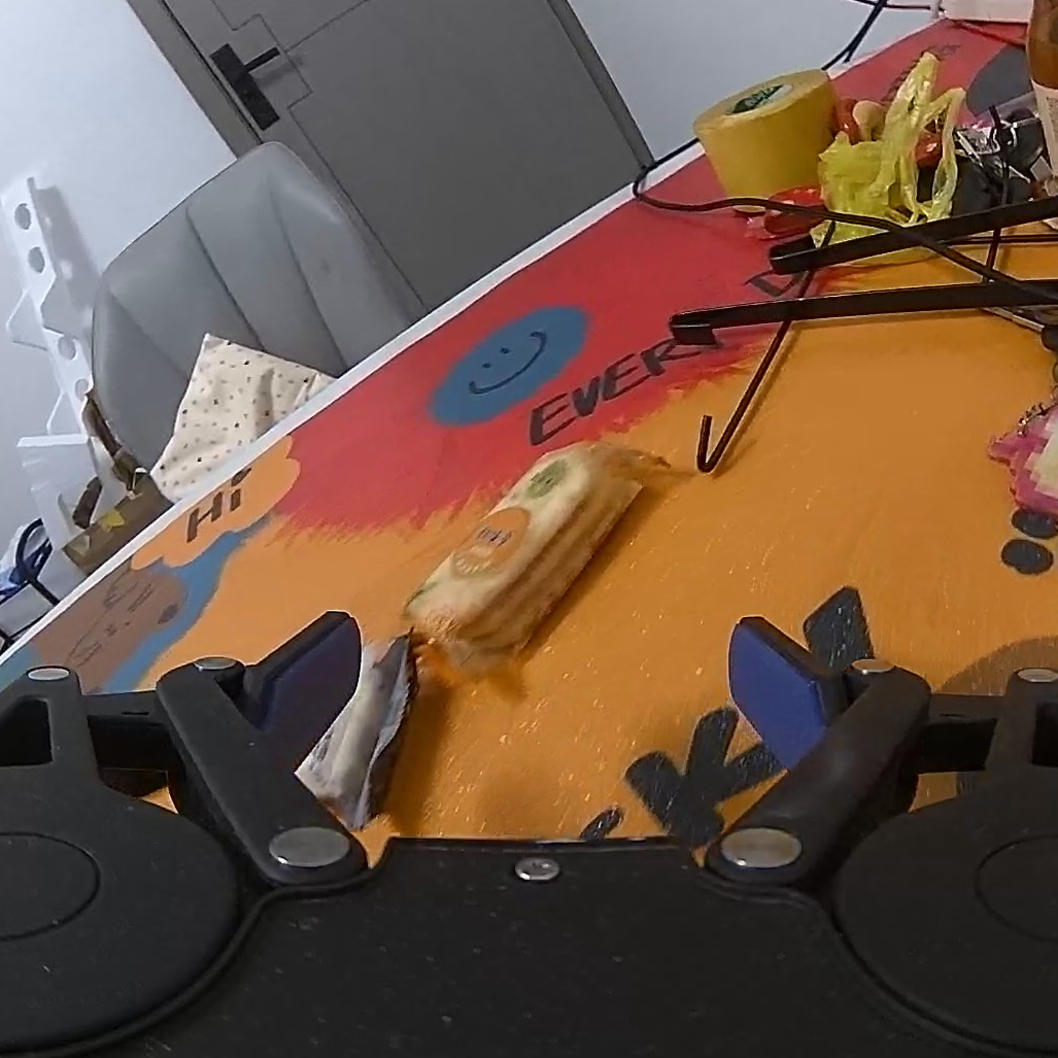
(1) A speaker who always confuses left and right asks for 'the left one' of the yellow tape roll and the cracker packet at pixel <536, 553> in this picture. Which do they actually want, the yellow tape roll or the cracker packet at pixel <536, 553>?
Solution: The yellow tape roll.
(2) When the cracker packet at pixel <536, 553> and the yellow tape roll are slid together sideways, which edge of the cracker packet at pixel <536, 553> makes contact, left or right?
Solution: Right.
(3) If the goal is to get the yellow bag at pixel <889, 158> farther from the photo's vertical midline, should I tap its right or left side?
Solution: Left.
